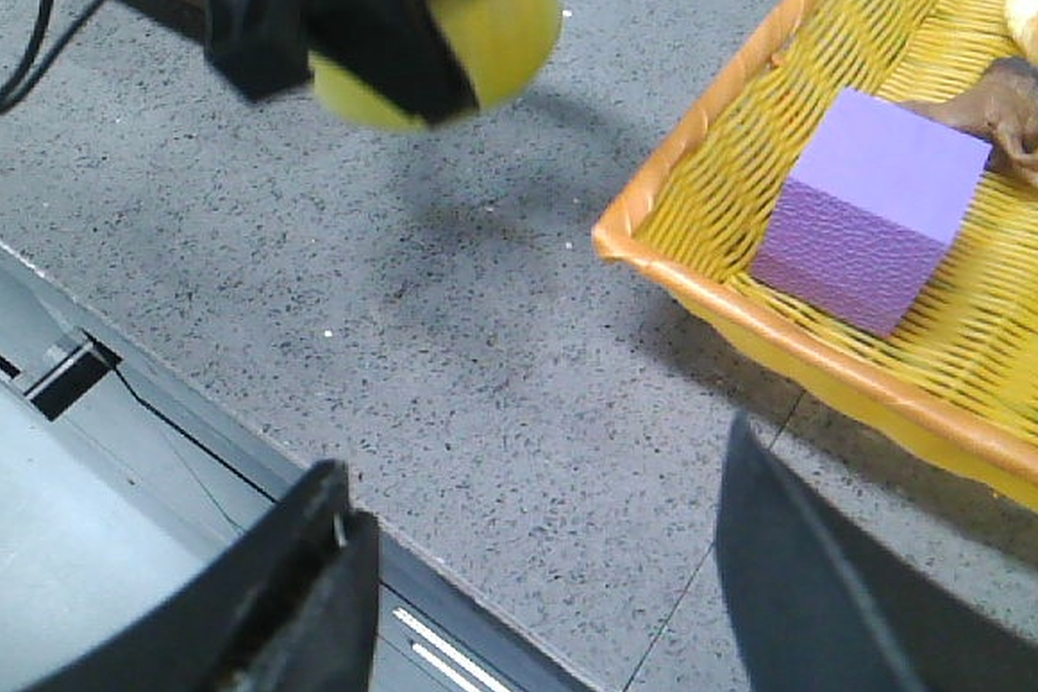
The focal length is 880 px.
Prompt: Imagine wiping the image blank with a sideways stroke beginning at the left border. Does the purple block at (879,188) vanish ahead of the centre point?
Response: no

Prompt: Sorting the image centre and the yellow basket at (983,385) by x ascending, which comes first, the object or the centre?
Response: the centre

